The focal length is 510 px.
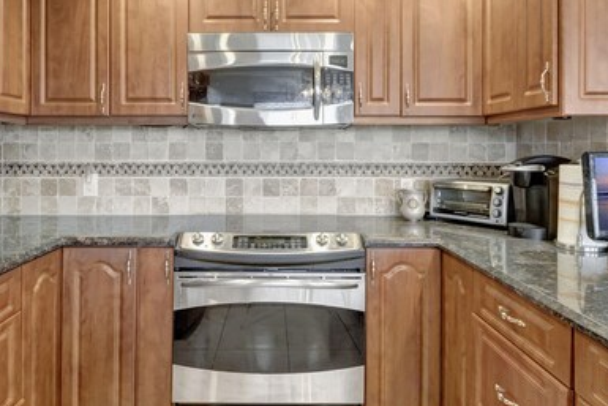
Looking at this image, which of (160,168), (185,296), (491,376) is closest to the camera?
(491,376)

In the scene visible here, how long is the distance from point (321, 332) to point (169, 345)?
24.8 inches

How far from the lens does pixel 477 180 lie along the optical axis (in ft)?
8.18

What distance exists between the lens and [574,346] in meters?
1.27

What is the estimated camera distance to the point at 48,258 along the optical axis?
6.51 feet

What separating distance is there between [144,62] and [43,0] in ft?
1.85

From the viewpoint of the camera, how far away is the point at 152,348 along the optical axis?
2144 mm

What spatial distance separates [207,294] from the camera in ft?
6.87

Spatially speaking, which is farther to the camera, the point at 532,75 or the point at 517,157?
the point at 517,157

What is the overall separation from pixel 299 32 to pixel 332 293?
3.91 feet

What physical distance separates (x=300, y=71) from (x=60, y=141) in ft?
4.40

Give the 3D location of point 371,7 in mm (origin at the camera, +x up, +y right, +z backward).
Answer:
(938, 322, -2387)

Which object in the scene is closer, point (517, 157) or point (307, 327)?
point (307, 327)

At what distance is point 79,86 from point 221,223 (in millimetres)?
949

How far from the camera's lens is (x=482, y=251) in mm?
1931

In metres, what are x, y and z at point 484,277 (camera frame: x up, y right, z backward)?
(-0.24, 0.60, -1.79)

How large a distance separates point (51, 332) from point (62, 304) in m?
0.12

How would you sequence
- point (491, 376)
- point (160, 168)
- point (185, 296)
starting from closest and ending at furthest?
1. point (491, 376)
2. point (185, 296)
3. point (160, 168)

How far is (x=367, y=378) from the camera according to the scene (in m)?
2.22

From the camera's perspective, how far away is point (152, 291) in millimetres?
2121

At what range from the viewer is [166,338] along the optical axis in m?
2.14

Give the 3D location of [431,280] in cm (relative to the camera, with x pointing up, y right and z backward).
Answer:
(-31, 52, -219)
